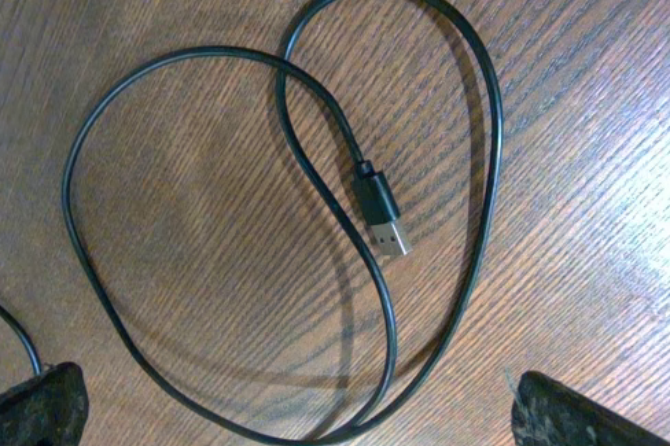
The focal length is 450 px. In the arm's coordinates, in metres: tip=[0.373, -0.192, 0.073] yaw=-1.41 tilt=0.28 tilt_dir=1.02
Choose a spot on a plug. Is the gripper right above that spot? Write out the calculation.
Plug: at (379, 207)
Where the gripper would land: (349, 268)
Offset right in the image ≈ 0.010 m
Offset up in the image ≈ 0.026 m
Image right, in the arm's axes = (cos(yaw), sin(yaw)) = (cos(-1.41), sin(-1.41)) = (0.160, -0.987)
Image up, in the arm's axes = (-sin(yaw), cos(yaw)) = (0.987, 0.160)
Move = offset right × image right + offset up × image up = 0.010 × (0.160, -0.987) + 0.026 × (0.987, 0.160) = (0.027, -0.006) m
New position = tip + move = (0.373, -0.192) + (0.027, -0.006) = (0.400, -0.198) m
Length of the move = √(0.027² + (-0.006)²) = 0.028 m
Lined up (within 0.02 m)? 0.028 ≥ 0.02, so no
